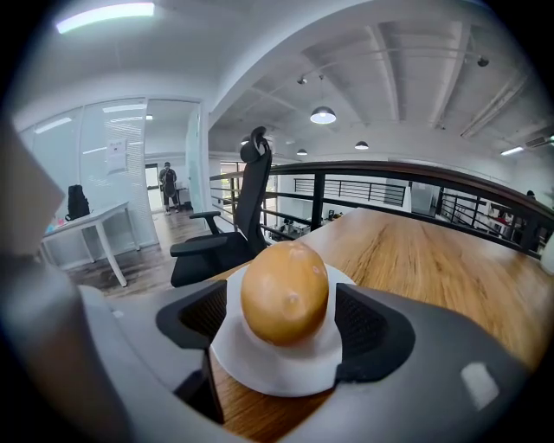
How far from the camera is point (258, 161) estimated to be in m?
0.676

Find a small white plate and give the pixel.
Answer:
(267, 371)

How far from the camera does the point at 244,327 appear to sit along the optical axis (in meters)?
0.091

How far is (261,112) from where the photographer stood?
12.163ft

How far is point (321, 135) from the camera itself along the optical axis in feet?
17.102

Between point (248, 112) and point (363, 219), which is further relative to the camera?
point (248, 112)

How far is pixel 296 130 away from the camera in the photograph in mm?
4964

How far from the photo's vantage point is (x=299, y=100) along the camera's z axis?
3.063 m

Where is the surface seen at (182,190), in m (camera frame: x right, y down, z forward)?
(-3.479, -1.088, 4.070)

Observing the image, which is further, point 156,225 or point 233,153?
point 233,153

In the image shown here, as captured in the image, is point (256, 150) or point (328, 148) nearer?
point (256, 150)

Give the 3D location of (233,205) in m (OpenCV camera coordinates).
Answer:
(-0.651, -0.222, 1.843)

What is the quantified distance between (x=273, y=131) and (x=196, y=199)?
171.11 inches

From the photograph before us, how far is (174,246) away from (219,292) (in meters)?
0.534

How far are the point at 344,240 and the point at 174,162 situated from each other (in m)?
5.442

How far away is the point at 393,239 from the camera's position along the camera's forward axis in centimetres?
24.9

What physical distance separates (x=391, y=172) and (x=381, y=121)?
5.510 meters

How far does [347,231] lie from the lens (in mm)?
302
